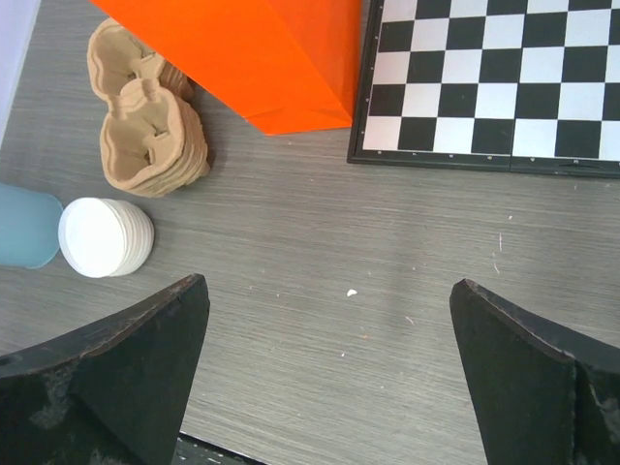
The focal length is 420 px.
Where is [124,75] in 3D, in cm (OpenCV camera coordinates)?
(-22.4, -19.1, 52.3)

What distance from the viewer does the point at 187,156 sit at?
44.8 cm

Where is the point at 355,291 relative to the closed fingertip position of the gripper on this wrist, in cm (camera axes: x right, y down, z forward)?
(4.0, 4.0, 28.0)

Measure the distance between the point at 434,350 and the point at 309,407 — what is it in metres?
0.141

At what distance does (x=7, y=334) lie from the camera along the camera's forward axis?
0.597m

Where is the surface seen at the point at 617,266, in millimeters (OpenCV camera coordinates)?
(269, 30, 347)

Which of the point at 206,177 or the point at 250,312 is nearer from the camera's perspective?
the point at 250,312

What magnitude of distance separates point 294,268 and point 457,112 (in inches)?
9.08

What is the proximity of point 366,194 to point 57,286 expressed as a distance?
1.427ft

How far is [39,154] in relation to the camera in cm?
63.3

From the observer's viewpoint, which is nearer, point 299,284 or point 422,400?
point 422,400

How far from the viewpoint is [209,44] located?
1.062 feet

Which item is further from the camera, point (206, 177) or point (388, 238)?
point (206, 177)

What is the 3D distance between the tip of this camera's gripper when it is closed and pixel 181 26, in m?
0.247

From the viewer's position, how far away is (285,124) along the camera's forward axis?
467mm

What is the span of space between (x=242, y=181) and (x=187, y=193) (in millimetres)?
77

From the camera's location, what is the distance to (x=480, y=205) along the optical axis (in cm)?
39.8

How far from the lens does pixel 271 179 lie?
0.486 m

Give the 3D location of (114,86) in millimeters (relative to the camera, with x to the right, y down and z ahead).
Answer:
(-228, -171, 507)

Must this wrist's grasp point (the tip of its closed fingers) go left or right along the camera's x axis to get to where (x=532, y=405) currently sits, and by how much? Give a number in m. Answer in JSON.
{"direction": "right", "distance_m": 0.041}

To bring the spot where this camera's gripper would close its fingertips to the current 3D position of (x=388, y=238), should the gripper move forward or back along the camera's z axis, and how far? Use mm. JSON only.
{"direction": "forward", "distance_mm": 276}

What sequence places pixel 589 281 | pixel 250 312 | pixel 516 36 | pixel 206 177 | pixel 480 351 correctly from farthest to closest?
pixel 206 177 → pixel 250 312 → pixel 516 36 → pixel 589 281 → pixel 480 351

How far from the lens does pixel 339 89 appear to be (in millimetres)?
403

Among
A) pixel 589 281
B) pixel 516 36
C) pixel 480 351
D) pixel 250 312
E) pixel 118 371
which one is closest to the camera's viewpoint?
pixel 118 371

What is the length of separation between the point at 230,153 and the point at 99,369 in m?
0.449

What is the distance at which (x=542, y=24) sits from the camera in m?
0.385
